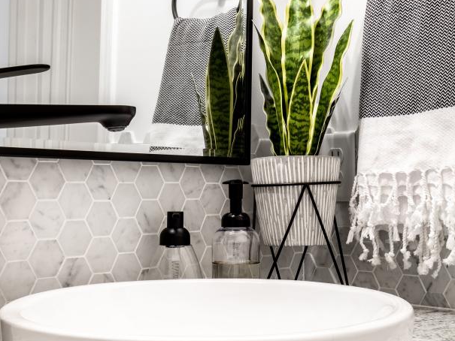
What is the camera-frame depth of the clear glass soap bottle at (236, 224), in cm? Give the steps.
Edges: (236, 179), (236, 278)
Physical size parallel to the image plane ≈ 16.7 cm
Size in pixels = 278 − 179 = 99 px
Focal length ≈ 630 px
Distance from the camera = focal length × physical size ÷ size in pixels = 630 × 16.7 ÷ 99 = 106.3 cm
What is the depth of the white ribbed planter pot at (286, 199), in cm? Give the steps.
Edges: (295, 156), (295, 246)
Physical size parallel to the image plane ≈ 15.6 cm
Size in pixels = 246 − 156 = 90 px
Distance from the camera = focal length × physical size ÷ size in pixels = 630 × 15.6 ÷ 90 = 109.2 cm
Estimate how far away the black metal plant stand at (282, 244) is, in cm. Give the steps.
Edges: (297, 182), (297, 280)
Physical size parallel to the image plane ≈ 16.7 cm
Size in pixels = 280 − 182 = 98 px
Distance from the camera = focal length × physical size ÷ size in pixels = 630 × 16.7 ÷ 98 = 107.4 cm
